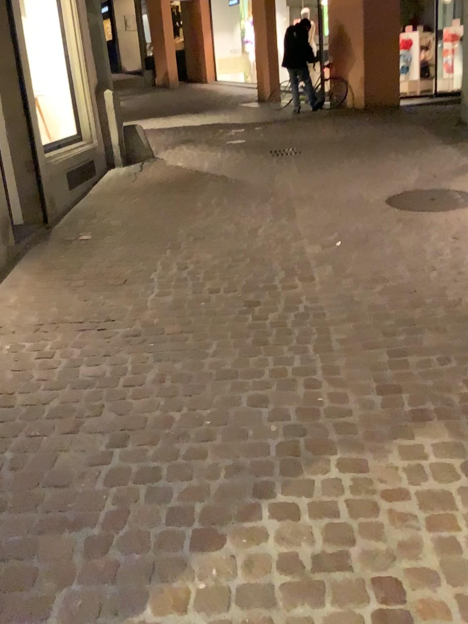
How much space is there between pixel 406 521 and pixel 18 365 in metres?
1.92

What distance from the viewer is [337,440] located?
236 centimetres

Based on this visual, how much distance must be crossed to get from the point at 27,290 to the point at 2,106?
148 cm

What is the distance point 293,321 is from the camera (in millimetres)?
3330

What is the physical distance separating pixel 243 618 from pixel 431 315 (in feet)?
6.45

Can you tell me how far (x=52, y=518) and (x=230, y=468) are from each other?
58 cm

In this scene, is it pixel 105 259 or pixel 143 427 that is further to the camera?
pixel 105 259

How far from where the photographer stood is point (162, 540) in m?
1.96

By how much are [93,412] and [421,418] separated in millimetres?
1268

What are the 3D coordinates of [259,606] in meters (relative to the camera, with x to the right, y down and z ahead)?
(0.06, 0.75, 1.72)

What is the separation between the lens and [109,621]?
171cm

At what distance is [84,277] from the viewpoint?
4.15m

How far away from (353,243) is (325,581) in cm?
292

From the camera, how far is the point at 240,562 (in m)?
1.86

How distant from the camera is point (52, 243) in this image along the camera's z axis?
491cm

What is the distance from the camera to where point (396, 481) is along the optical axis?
6.97ft

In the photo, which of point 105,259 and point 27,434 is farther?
point 105,259

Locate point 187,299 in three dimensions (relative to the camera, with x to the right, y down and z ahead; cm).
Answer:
(-26, -7, 370)

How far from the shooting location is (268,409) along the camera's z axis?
2.59 metres

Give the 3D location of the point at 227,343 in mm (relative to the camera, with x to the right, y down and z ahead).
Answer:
(-28, 149, 3156)
